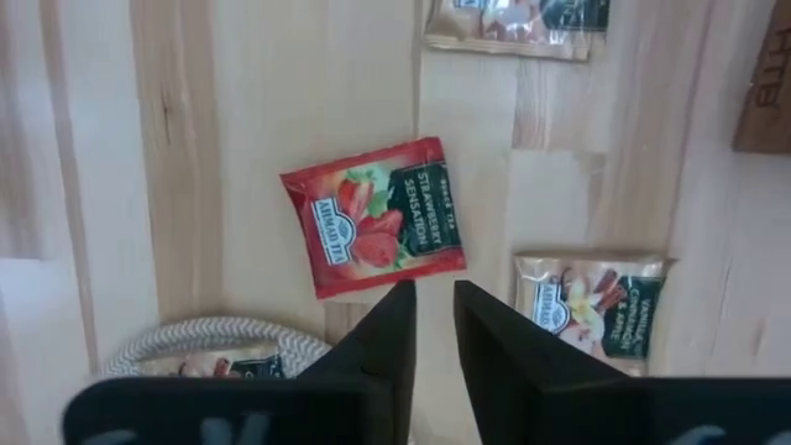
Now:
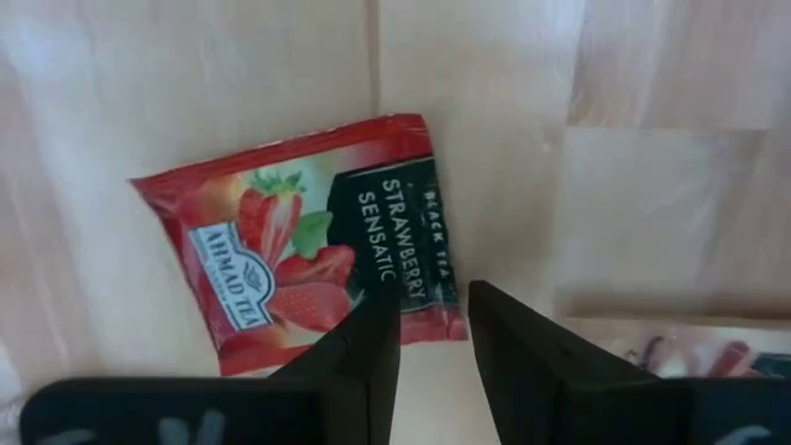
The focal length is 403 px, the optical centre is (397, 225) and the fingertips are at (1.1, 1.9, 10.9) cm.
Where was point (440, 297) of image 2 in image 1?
[450, 242]
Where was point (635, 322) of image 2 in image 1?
[555, 258]
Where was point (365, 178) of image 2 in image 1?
[408, 172]
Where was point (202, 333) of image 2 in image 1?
[306, 268]
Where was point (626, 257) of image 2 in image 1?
[546, 220]
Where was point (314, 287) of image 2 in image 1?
[378, 236]
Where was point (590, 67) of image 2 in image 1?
[521, 118]
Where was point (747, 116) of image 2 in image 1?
[598, 145]
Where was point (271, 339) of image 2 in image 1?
[349, 272]
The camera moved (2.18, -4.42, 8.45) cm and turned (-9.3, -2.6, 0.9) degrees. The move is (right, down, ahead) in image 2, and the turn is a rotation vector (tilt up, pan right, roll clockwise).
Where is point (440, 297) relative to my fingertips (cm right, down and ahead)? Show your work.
In image 1: (450, 242)
Lens distortion: small
Without the rotation = (450, 242) rotated by (9.3, 2.6, -0.9) degrees = (469, 175)
Disparity in y = 175 − 297 = -122 px
Pixels from centre = 175 − 225 = -50 px
Depth = (focal length × move down − pixels from centre × move ahead) / disparity = (403 × (-4.42) − (-50) × 8.45) / (-122) = (-1781.26 − (-422.5)) / (-122) = -1358.76 / (-122) = 11.1 cm
Right of the camera = (x − centre x) × depth / focal length = (440 − 397) × 11.1 / 403 = 1.2 cm
Down from the camera = (y − centre y) × depth / focal length = (297 − 225) × 11.1 / 403 = 2.0 cm
Offset = (right, down, depth) − fingertips = (1.2, 2.0, 11.1) − (1.1, 1.9, 10.9) = (0.1, 0.1, 0.2) cm
Between the fingers? yes
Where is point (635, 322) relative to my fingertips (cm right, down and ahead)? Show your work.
In image 1: (555, 258)
Lens distortion: small
Without the rotation = (555, 258) rotated by (9.3, 2.6, -0.9) degrees = (577, 190)
Disparity in y = 190 − 322 = -132 px
Pixels from centre = 190 − 225 = -35 px
Depth = (focal length × move down − pixels from centre × move ahead) / disparity = (403 × (-4.42) − (-35) × 8.45) / (-132) = (-1781.26 − (-295.75)) / (-132) = -1485.51 / (-132) = 11.3 cm
Right of the camera = (x − centre x) × depth / focal length = (635 − 397) × 11.3 / 403 = 6.7 cm
Down from the camera = (y − centre y) × depth / focal length = (322 − 225) × 11.3 / 403 = 2.7 cm
Offset = (right, down, depth) − fingertips = (6.7, 2.7, 11.3) − (1.1, 1.9, 10.9) = (5.6, 0.8, 0.4) cm
Between the fingers? no
